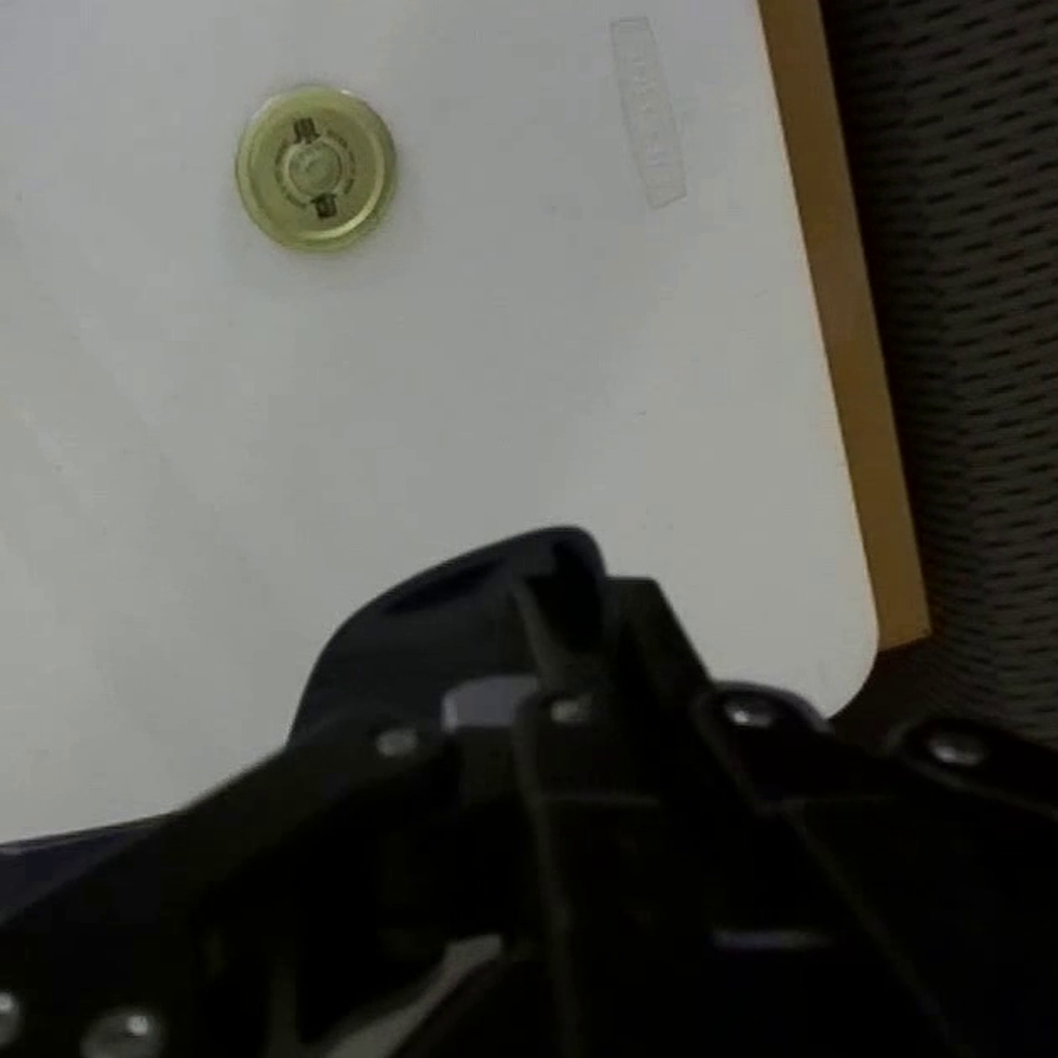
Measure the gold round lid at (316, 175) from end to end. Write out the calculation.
Physical size: about 6.6 cm
Edges: (316, 86), (316, 250)
Size in pixels = 250 - 86 = 164 px
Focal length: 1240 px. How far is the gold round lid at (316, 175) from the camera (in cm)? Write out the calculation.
Depth = focal length * physical size / size in pixels = 1240 * 6.6 / 164 = 49.9 cm
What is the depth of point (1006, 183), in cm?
59.8
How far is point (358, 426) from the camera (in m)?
0.561
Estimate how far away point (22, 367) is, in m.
0.544
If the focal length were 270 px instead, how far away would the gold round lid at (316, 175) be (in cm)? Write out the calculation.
Depth = focal length * physical size / size in pixels = 270 * 6.6 / 164 = 10.9 cm
